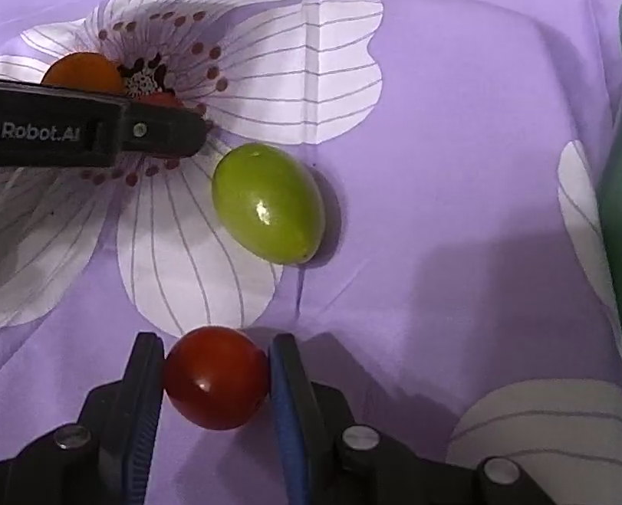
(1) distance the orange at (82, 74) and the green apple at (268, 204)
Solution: 105 mm
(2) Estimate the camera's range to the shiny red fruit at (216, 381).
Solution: 108 mm
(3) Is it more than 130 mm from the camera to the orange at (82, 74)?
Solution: yes
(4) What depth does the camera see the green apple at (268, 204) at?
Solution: 139 mm
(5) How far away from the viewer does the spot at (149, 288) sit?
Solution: 158 mm
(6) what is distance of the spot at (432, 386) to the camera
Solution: 113 mm
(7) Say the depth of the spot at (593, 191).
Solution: 120 mm
